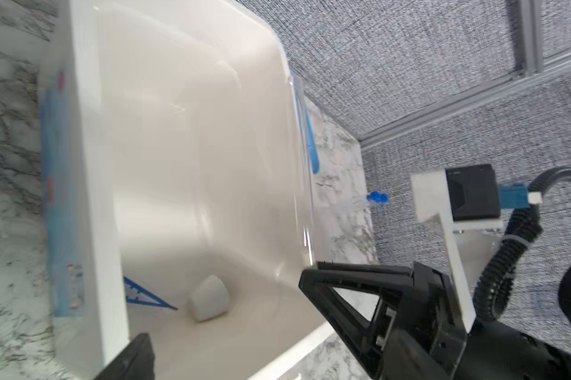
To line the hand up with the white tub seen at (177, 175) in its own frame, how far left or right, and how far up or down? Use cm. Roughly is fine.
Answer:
left 12cm and down 9cm
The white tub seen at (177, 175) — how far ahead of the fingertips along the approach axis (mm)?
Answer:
about 308mm
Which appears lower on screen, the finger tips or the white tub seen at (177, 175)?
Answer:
the finger tips
